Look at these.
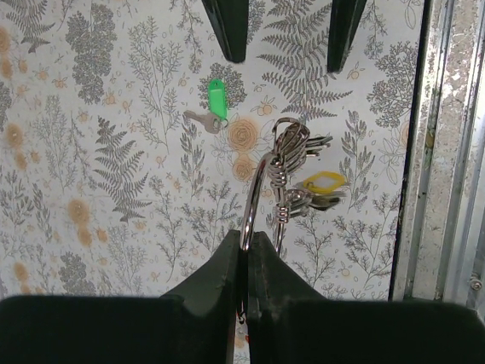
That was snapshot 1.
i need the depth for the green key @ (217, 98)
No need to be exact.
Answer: 399 millimetres
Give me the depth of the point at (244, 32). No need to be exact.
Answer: 148 millimetres
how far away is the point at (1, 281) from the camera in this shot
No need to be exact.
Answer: 659 millimetres
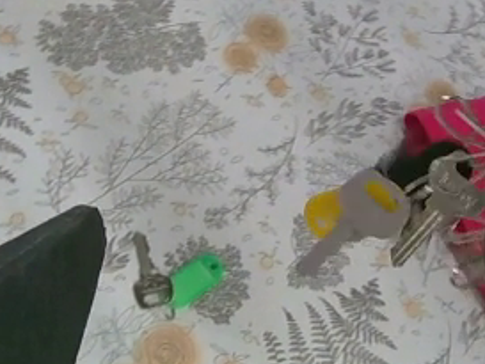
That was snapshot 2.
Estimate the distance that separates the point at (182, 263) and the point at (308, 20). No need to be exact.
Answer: 266 millimetres
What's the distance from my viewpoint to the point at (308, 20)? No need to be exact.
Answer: 622 millimetres
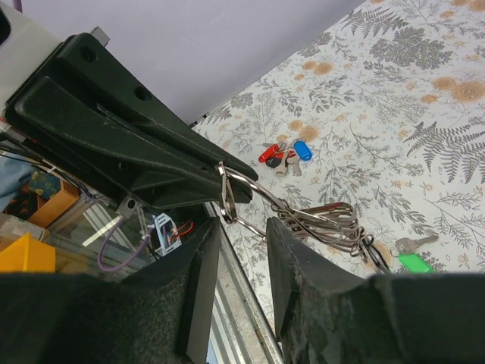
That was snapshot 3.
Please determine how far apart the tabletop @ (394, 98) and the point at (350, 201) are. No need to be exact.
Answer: 220 millimetres
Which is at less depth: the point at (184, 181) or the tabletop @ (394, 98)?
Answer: the point at (184, 181)
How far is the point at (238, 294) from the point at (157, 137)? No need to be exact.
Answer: 367 millimetres
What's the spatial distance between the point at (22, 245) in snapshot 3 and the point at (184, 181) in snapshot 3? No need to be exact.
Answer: 697 millimetres
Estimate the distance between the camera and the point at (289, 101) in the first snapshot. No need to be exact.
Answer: 369 millimetres
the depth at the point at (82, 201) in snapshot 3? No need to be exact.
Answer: 798 millimetres
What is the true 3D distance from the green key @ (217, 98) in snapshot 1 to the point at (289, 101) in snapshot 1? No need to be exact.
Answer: 88 millimetres
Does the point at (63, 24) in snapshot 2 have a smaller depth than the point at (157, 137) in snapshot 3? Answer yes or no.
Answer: no
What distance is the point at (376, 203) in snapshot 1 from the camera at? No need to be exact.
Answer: 353 millimetres
